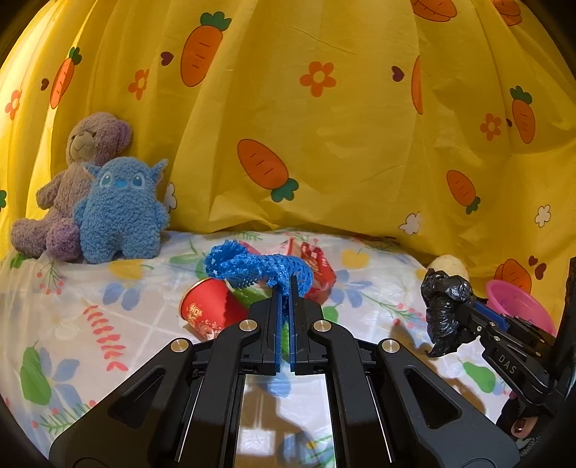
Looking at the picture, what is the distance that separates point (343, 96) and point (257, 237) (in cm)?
33.7

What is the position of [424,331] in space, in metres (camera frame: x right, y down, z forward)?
(0.229, 0.167, 0.277)

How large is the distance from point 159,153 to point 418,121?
0.523 m

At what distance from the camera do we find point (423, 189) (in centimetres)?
42.8

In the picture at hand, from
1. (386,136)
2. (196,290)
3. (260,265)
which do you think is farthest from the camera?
(386,136)

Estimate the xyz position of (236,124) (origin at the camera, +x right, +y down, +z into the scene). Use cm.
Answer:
(-9.6, -20.8, 39.2)

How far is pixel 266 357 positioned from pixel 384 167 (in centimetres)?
40.9

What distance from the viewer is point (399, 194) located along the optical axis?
1.321 ft

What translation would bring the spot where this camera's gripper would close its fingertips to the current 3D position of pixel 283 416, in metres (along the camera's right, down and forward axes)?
(-0.002, 0.148, 0.026)

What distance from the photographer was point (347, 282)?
38.9 cm

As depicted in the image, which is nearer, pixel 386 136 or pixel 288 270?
pixel 288 270

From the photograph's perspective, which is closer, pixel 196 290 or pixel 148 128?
pixel 196 290

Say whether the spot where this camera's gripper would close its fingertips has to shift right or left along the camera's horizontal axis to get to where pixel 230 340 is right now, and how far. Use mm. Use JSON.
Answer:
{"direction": "left", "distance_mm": 19}

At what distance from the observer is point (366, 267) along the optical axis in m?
0.426

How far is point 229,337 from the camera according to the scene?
0.233 ft

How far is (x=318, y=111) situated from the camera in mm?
394

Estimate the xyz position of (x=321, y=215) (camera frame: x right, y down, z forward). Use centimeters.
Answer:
(8.1, -3.1, 48.4)

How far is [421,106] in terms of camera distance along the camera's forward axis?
1.026ft

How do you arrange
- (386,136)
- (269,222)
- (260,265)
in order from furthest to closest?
(269,222) > (386,136) > (260,265)

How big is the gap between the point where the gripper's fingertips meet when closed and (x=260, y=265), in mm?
20

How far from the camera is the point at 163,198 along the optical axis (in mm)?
411

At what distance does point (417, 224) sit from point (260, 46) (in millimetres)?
521

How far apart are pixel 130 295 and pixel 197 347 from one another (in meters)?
0.275

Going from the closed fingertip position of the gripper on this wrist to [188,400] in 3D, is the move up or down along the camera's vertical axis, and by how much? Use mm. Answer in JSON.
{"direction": "down", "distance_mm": 23}

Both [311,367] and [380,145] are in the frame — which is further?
[380,145]

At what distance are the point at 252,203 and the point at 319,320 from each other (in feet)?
1.404

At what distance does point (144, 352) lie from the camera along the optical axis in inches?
7.30
